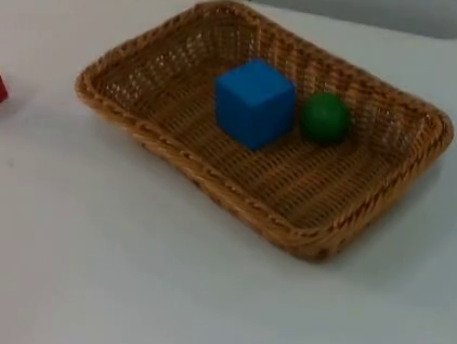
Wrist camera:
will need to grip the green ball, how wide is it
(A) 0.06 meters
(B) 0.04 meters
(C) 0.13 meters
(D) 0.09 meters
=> (B)
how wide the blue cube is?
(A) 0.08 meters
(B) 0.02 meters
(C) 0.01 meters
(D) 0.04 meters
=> (A)
